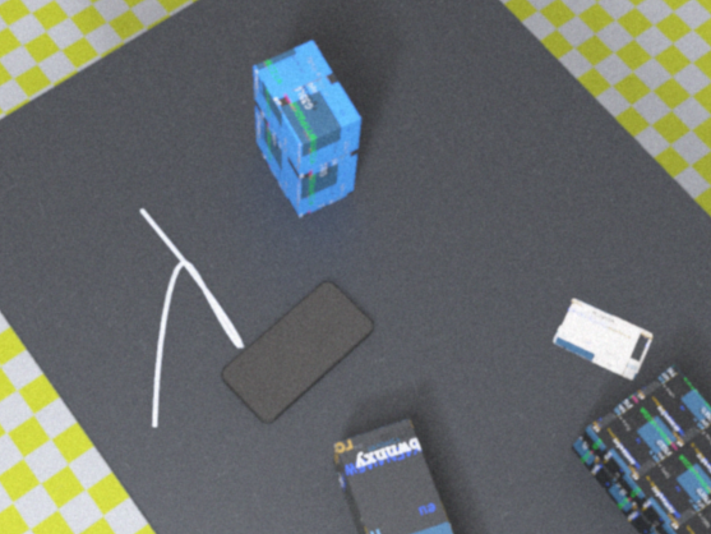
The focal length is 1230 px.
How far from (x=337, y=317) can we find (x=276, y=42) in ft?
1.09

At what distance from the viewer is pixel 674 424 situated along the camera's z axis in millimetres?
1128

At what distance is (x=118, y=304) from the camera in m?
1.23

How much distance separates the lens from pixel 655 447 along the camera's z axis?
3.671 ft

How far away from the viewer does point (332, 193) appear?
1.26 meters

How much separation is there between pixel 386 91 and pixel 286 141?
0.21m

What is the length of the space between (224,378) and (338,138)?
25.7cm

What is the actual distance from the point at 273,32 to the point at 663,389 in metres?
0.57

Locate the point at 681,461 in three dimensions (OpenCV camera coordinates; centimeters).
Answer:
(29.0, 17.4, 111.5)

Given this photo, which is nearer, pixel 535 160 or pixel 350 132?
pixel 350 132

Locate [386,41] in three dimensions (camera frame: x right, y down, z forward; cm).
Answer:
(3.4, -24.9, 136.5)

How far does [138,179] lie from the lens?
1.28 metres

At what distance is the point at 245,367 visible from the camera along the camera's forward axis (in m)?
1.20

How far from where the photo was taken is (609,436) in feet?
3.68

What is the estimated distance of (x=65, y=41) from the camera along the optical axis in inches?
87.66

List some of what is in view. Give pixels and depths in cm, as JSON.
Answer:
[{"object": "card", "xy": [603, 339], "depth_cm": 123.7}, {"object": "box", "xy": [305, 128], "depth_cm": 113.8}, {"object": "phone", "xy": [296, 351], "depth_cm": 120.8}]
